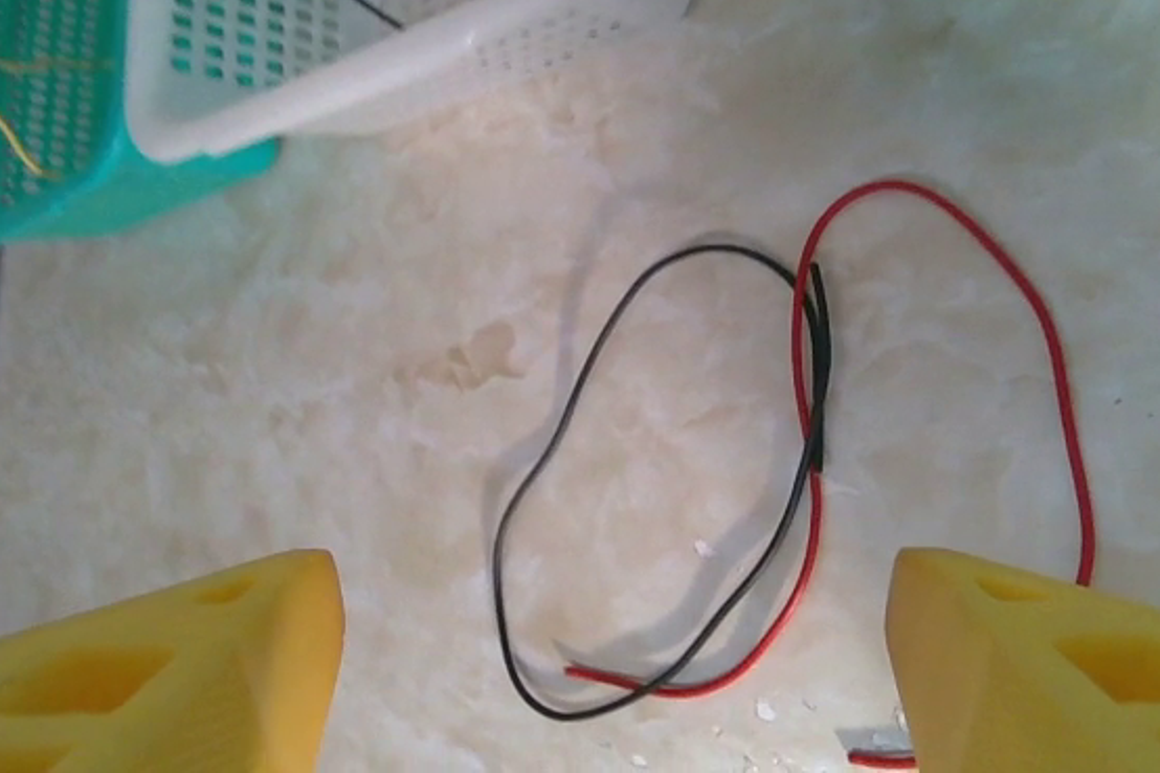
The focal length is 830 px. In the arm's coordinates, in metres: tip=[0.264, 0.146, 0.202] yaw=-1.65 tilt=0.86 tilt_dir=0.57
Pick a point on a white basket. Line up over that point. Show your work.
White basket: at (248, 51)
Going straight down, the gripper lands at: (976, 498)
Offset right in the image ≈ -0.287 m
Offset up in the image ≈ 0.200 m
Image right, in the arm's axes = (cos(yaw), sin(yaw)) = (cos(-1.65), sin(-1.65)) = (-0.079, -0.997)
Image up, in the arm's axes = (-sin(yaw), cos(yaw)) = (0.997, -0.079)
Move = offset right × image right + offset up × image up = -0.287 × (-0.079, -0.997) + 0.200 × (0.997, -0.079) = (0.222, 0.270) m
Target = tip + move = (0.264, 0.146) + (0.222, 0.270) = (0.486, 0.416) m
Length of the move = √(0.222² + 0.270²) = 0.350 m
Already lined up (within 0.02 m)? 0.350 ≥ 0.02, so no
